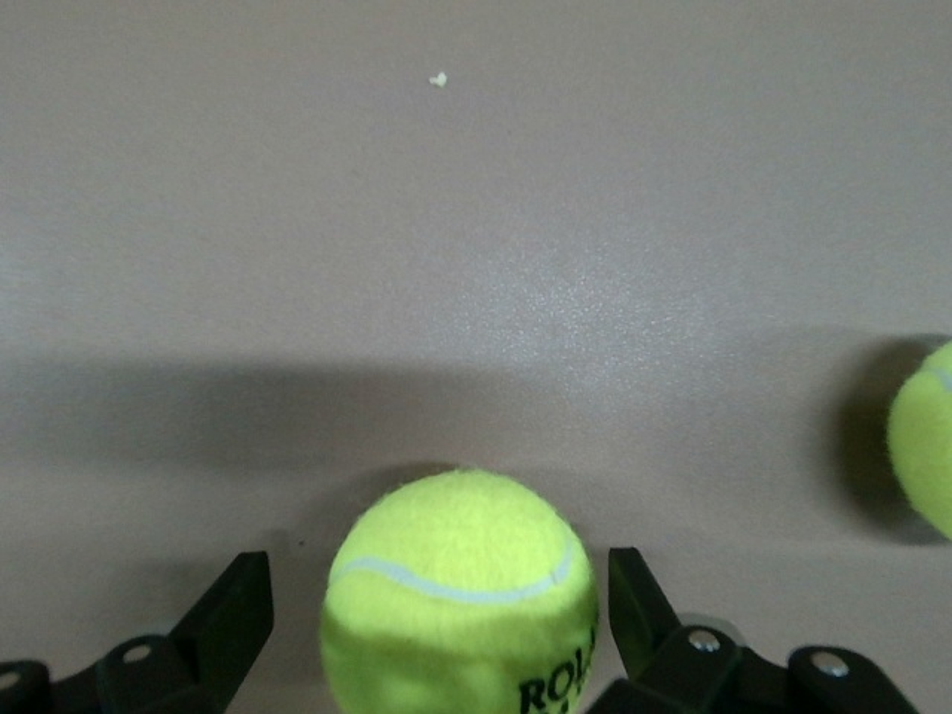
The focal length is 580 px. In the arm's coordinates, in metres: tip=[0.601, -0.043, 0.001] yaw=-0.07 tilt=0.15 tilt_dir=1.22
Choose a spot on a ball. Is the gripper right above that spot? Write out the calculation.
Ball: pixel (463, 589)
Spot straight below the gripper: (441, 568)
Error right in the image ≈ 0.005 m
Error up in the image ≈ 0.012 m (measured in the arm's xy plane; from this camera angle, the point appears below the landing spot)
Image right, in the arm's axes = (cos(yaw), sin(yaw)) = (cos(-0.07), sin(-0.07)) = (0.998, -0.070)
Image up, in the arm's axes = (-sin(yaw), cos(yaw)) = (0.070, 0.998)
Move = error right * image right + error up * image up = 0.005 * (0.998, -0.070) + 0.012 * (0.070, 0.998) = (0.006, 0.012) m
Goal = tip + move = (0.601, -0.043) + (0.006, 0.012) = (0.607, -0.031) m
Distance to move = sqrt(0.006^2 + 0.012^2) = 0.013 m
Lined up (within 0.02 m)? 0.013 < 0.02, so yes
